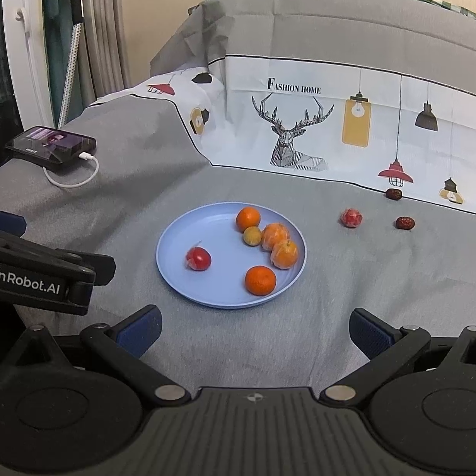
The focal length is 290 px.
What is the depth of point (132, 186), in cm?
40.4
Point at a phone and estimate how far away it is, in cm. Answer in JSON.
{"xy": [46, 147], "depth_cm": 30.5}
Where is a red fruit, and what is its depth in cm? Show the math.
Position in the image: (197, 258)
Opposite edges: (185, 258), (211, 258)
Size in the image = 211 - 185 = 26 px
True size ≈ 3.3 cm
Depth = focal length * true size / size in the image = 290 * 3.3 / 26 = 36.8 cm
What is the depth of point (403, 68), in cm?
51.7
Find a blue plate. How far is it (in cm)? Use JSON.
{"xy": [210, 227], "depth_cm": 43.0}
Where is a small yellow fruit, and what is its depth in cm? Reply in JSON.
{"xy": [253, 236], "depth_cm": 40.1}
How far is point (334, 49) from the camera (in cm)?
54.8
